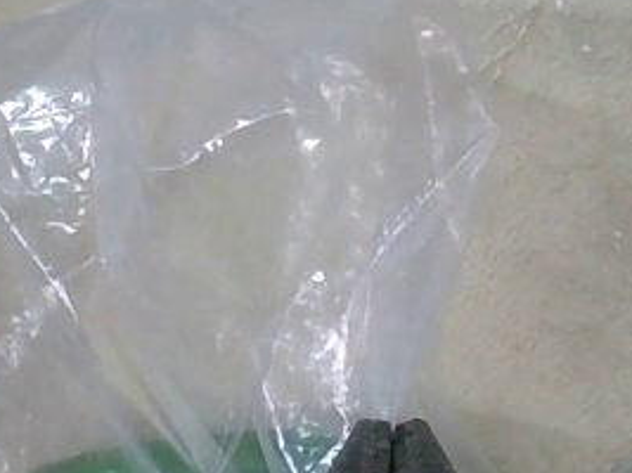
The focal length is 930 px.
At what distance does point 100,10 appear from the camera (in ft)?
0.918

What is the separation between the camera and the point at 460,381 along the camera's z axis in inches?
8.31

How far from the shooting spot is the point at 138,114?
10.82 inches

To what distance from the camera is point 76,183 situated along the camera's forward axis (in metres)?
0.283

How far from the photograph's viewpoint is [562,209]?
201mm

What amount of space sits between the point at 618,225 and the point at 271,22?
0.110 meters

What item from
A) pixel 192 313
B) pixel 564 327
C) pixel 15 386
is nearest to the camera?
pixel 564 327

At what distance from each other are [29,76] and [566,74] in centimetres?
17.0

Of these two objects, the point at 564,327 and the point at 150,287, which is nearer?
the point at 564,327

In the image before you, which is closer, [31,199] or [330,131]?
[330,131]

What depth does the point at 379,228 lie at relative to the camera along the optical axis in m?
0.229

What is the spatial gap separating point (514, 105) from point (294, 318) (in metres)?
0.076

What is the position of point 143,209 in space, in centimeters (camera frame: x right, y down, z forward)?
(-4.8, -0.7, 26.9)

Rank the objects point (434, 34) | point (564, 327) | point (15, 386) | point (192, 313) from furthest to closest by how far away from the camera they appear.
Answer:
1. point (15, 386)
2. point (192, 313)
3. point (434, 34)
4. point (564, 327)

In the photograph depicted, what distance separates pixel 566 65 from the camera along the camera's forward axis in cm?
20.4

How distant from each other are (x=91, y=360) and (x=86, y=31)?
9.5cm

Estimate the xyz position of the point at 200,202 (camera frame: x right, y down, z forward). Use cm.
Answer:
(-3.1, -0.9, 25.9)

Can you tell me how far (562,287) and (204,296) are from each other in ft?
0.325

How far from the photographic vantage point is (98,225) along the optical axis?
27.6 cm

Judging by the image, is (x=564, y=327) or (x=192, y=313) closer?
(x=564, y=327)

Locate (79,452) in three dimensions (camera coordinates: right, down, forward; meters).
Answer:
(-0.068, 0.062, 0.267)

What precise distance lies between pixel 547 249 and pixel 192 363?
10.2 centimetres

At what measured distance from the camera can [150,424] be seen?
0.845ft
